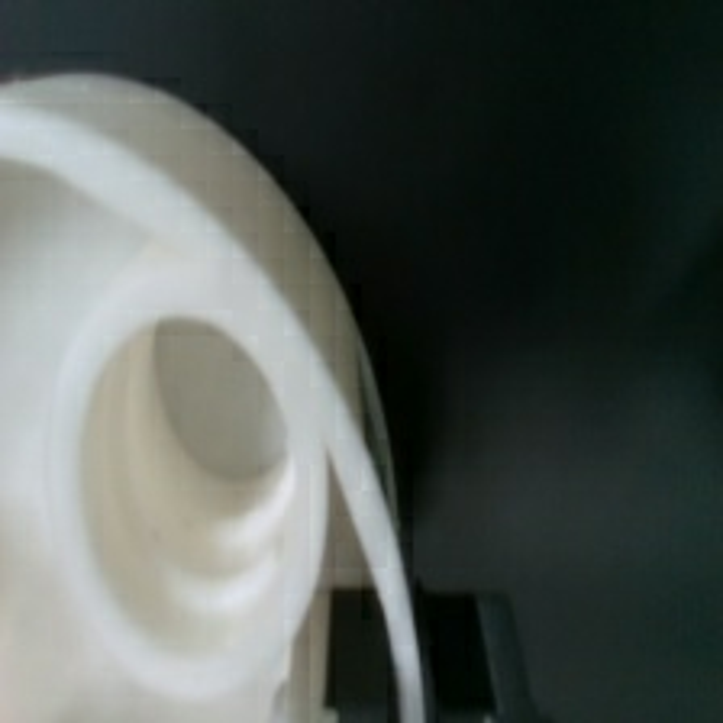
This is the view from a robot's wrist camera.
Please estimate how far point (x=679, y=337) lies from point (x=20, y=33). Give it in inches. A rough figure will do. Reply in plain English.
Point (x=20, y=33) lies at a distance from point (x=679, y=337) of about 5 inches.
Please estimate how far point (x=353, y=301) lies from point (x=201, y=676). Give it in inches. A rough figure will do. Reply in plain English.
Point (x=201, y=676) lies at a distance from point (x=353, y=301) of about 2 inches.
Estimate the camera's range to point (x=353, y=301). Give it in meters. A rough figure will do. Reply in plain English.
The depth of point (x=353, y=301) is 0.09 meters.
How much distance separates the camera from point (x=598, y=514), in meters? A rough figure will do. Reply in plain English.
Point (x=598, y=514) has a depth from the camera of 0.10 meters.
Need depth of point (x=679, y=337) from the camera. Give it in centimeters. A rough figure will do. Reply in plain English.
Along the camera's viewing axis, point (x=679, y=337) is 9 centimeters out.
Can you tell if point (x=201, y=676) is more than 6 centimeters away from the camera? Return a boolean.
true
